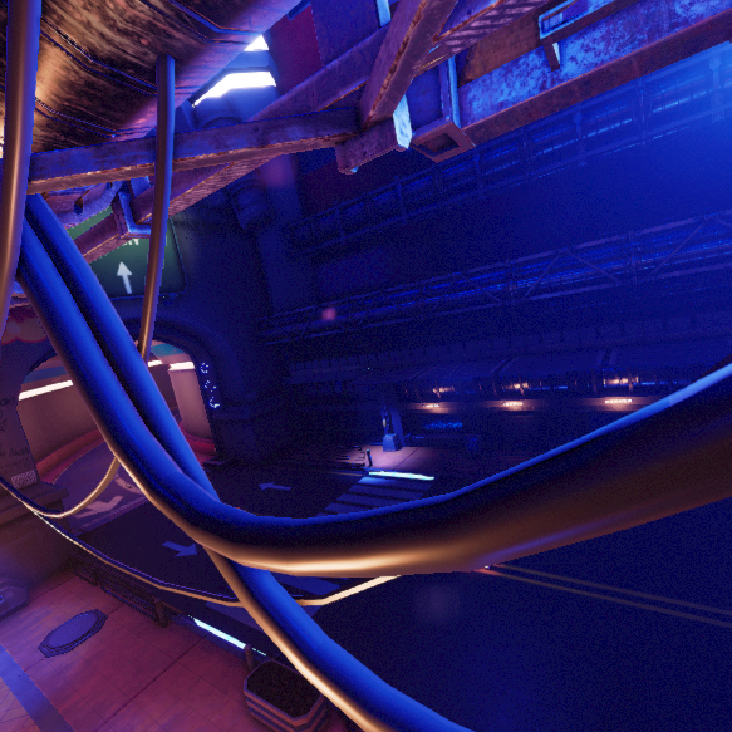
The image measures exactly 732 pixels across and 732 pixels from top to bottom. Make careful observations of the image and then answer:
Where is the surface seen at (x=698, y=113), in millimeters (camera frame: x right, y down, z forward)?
(14181, -10760, 18003)

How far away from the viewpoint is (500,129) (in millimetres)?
2611

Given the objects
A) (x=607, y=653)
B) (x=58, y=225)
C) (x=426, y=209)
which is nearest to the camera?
(x=58, y=225)

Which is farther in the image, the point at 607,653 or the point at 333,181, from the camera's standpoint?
the point at 333,181

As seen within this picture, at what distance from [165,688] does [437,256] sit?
3258 centimetres

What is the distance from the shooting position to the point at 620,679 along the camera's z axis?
9.68 m

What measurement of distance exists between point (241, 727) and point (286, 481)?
53.2ft

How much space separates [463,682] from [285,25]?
39712mm

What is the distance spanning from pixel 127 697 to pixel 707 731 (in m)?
14.5

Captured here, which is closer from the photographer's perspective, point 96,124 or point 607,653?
point 96,124

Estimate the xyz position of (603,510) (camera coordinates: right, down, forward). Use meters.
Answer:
(0.47, 0.29, 0.81)

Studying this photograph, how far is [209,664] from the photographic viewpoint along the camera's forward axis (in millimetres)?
11921

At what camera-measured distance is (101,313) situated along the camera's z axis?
2.34 m

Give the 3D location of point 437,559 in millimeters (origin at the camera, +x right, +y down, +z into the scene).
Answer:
(187, 512, 1054)

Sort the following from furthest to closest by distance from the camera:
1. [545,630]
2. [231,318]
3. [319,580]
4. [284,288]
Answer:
[284,288], [231,318], [319,580], [545,630]

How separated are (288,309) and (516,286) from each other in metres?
18.5

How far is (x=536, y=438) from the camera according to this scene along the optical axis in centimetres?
2336

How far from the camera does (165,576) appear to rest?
57.1 feet

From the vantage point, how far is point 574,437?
71.6ft

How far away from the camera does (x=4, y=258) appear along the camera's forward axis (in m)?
2.04

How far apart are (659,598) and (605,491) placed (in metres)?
15.2

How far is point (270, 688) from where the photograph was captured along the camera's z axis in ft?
32.3

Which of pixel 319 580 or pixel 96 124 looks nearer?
pixel 96 124
